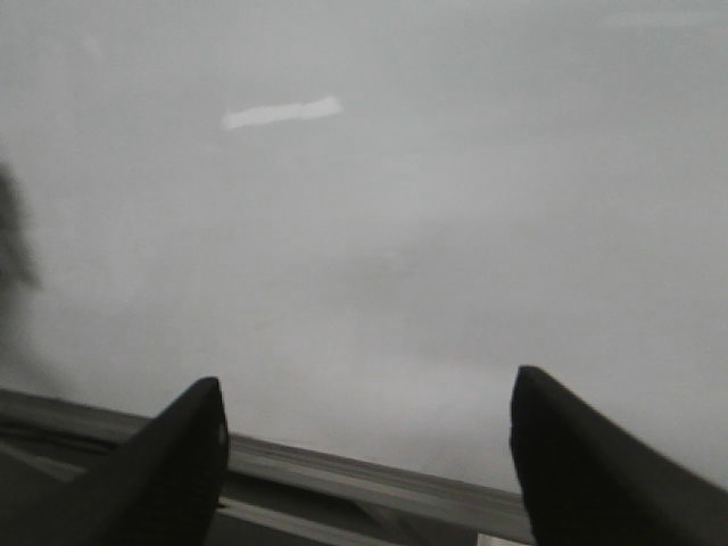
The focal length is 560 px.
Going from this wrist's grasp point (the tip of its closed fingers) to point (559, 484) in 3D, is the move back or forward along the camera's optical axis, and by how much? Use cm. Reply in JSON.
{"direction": "back", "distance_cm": 2.6}

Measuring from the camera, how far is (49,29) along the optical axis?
0.247 metres

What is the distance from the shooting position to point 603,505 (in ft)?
0.249

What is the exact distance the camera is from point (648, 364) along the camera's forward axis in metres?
0.182

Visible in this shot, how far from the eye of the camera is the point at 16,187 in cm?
29.5

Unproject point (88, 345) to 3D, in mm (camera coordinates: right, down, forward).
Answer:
(-157, 47, 314)

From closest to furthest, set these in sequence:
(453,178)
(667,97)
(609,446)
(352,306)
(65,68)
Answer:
(609,446)
(667,97)
(453,178)
(352,306)
(65,68)

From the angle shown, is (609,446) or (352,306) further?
(352,306)

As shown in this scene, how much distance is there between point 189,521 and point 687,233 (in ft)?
0.498

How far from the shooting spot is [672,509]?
6.7cm

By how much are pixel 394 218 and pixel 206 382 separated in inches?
4.25

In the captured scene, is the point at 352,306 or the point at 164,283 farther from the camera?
the point at 164,283

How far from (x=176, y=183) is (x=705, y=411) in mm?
218

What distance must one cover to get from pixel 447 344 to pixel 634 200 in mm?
82

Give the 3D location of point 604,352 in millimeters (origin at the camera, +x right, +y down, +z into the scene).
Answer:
(79, 30, 186)

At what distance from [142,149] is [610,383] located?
210 millimetres

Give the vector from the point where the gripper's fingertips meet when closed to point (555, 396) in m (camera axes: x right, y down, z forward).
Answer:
(0.032, -0.008, -0.018)

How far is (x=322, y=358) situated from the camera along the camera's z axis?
0.241 m

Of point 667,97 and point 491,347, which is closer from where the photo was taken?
point 667,97

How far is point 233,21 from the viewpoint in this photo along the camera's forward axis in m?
0.204

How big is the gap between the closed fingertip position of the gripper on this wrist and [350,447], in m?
0.142

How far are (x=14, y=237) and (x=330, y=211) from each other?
206mm

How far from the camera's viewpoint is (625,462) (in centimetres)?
7.8

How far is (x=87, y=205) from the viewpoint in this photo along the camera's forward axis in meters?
0.275

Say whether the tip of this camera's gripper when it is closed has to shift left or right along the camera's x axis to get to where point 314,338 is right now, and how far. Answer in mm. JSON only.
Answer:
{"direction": "left", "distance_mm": 24}

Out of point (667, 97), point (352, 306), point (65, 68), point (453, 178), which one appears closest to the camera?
point (667, 97)

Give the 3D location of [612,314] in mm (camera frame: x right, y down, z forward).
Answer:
(79, 17, 181)
